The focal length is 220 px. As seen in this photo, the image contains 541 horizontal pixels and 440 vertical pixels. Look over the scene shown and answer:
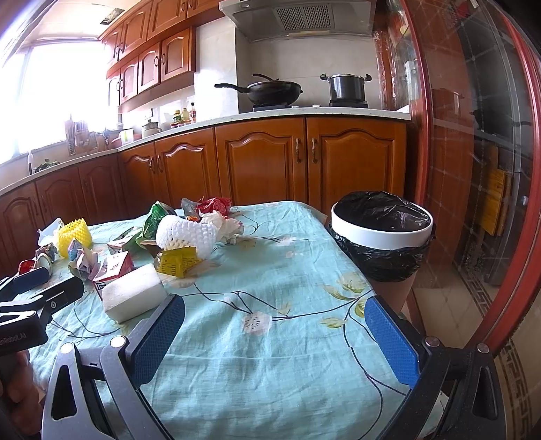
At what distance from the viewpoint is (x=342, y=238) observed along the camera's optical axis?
1.104ft

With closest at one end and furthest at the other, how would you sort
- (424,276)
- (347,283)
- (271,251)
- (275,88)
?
1. (347,283)
2. (271,251)
3. (424,276)
4. (275,88)

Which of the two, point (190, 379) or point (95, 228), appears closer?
point (190, 379)

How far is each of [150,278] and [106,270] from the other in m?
0.105

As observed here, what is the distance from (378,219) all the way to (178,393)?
48.6cm

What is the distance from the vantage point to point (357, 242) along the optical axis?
0.316 m

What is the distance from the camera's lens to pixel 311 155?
0.911 meters

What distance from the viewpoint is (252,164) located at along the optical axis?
39.69 inches

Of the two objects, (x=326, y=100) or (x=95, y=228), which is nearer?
(x=95, y=228)

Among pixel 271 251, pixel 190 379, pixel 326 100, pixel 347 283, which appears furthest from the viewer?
pixel 326 100

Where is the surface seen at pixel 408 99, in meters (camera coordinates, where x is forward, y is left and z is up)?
(0.829, -0.719, 0.653)

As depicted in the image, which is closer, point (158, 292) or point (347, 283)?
point (158, 292)

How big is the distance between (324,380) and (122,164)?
1.702 metres

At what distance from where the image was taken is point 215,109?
1.253m

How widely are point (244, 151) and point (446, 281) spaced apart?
0.984 meters

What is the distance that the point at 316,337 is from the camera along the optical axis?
167 mm

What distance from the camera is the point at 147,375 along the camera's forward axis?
58mm

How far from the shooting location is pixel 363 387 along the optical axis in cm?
11.0

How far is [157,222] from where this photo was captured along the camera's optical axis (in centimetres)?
32.2

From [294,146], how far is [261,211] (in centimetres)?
53.5

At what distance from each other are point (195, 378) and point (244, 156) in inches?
38.57

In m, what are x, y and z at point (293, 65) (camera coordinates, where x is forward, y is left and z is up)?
(1.231, -0.156, 1.098)

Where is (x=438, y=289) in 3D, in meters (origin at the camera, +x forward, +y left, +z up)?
(0.506, -0.541, -0.214)
